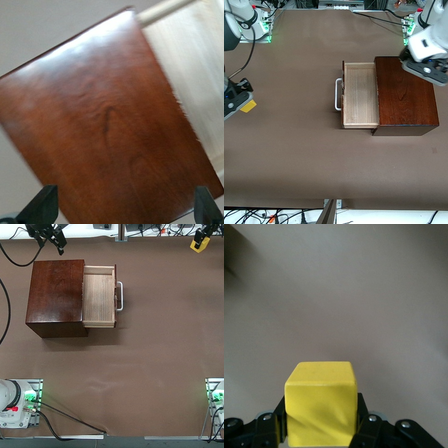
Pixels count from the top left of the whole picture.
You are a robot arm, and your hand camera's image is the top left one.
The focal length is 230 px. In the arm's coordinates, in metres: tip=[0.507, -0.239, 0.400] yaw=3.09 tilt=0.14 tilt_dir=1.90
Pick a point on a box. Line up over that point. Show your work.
Box: at (104, 131)
Going straight down, the gripper lands at: (127, 116)
Error right in the picture ≈ -0.036 m
Error up in the picture ≈ -0.022 m
Picture right, in the arm's axes = (cos(yaw), sin(yaw)) = (cos(3.09), sin(3.09)) = (-0.999, 0.052)
Picture up, in the arm's axes = (-sin(yaw), cos(yaw)) = (-0.052, -0.999)
Move = error right × picture right + error up × picture up = -0.036 × (-0.999, 0.052) + (-0.022) × (-0.052, -0.999) = (0.037, 0.020) m
Goal = tip + move = (0.507, -0.239) + (0.037, 0.020) = (0.544, -0.219) m
Distance to move = √(0.037² + 0.020²) = 0.042 m
Lined up already (within 0.02 m)? 0.042 ≥ 0.02, so no
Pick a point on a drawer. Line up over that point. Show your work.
Drawer: at (217, 77)
Going straight down, the gripper lands at: (127, 116)
Error right in the picture ≈ 0.176 m
Error up in the picture ≈ 0.045 m
Picture right, in the arm's axes = (cos(yaw), sin(yaw)) = (cos(3.09), sin(3.09)) = (-0.999, 0.052)
Picture up, in the arm's axes = (-sin(yaw), cos(yaw)) = (-0.052, -0.999)
Move = error right × picture right + error up × picture up = 0.176 × (-0.999, 0.052) + 0.045 × (-0.052, -0.999) = (-0.178, -0.036) m
Goal = tip + move = (0.507, -0.239) + (-0.178, -0.036) = (0.329, -0.275) m
Distance to move = √((-0.178)² + (-0.036)²) = 0.182 m
Lined up already (within 0.02 m)? 0.182 ≥ 0.02, so no
